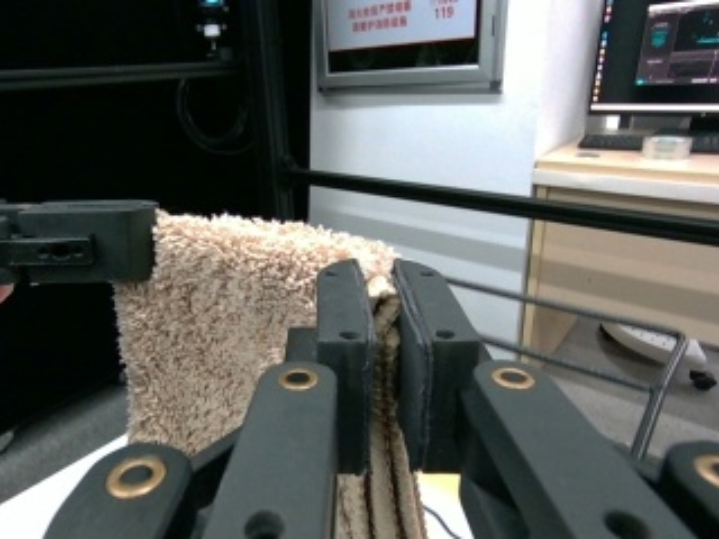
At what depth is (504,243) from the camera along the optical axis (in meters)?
1.423

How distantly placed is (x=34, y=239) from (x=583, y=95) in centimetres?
161.4

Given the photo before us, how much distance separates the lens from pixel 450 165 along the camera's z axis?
1431 mm

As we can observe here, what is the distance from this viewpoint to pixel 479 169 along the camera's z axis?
4.531ft

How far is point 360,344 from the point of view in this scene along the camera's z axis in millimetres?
76

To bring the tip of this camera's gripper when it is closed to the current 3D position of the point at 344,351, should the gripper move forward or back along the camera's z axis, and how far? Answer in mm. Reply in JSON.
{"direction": "back", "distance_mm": 36}

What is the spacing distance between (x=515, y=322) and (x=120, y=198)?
119.9 cm

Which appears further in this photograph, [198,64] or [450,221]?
[450,221]

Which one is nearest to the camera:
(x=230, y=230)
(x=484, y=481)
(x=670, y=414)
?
(x=484, y=481)

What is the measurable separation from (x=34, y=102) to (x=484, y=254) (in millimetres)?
1245

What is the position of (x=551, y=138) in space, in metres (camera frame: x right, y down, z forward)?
(0.520, -0.358, 1.357)

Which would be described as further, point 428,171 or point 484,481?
point 428,171

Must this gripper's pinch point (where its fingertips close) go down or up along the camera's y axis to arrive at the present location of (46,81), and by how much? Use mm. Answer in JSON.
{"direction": "up", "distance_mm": 421}

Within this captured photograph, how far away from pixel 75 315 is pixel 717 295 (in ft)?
5.713

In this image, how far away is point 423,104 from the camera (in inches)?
56.03

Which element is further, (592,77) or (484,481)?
(592,77)

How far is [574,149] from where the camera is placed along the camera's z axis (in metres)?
1.385

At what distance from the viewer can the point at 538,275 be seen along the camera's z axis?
4.705ft

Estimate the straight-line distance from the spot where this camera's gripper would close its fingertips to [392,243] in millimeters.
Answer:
1566

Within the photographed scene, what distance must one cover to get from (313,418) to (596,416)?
1.594 metres

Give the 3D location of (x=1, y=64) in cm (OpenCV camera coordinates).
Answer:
(-80.1, -46.0, 103.7)

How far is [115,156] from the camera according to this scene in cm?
128.3

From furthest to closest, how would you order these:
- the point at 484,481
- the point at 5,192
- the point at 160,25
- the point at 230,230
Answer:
the point at 160,25 → the point at 5,192 → the point at 230,230 → the point at 484,481

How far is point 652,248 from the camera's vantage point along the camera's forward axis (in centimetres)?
122.4

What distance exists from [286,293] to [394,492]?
63 mm

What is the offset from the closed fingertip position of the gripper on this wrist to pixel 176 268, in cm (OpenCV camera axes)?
(-6.4, -0.7, 4.7)

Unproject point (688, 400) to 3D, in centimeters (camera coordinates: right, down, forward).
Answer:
(96.6, 38.8, 148.7)
